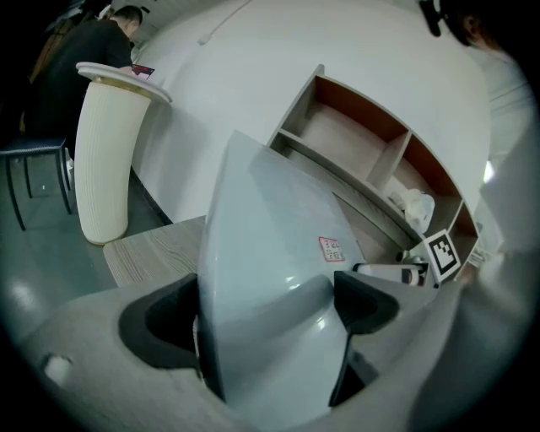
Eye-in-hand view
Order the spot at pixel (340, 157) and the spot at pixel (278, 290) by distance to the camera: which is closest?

the spot at pixel (278, 290)

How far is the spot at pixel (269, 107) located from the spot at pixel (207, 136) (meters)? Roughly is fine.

0.32 m

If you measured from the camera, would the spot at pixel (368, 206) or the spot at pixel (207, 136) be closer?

the spot at pixel (368, 206)

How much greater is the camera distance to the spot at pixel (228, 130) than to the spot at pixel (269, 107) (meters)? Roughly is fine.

0.07 m

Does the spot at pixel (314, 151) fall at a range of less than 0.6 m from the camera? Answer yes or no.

yes

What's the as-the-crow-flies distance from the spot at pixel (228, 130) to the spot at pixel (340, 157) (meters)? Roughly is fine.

0.47 m

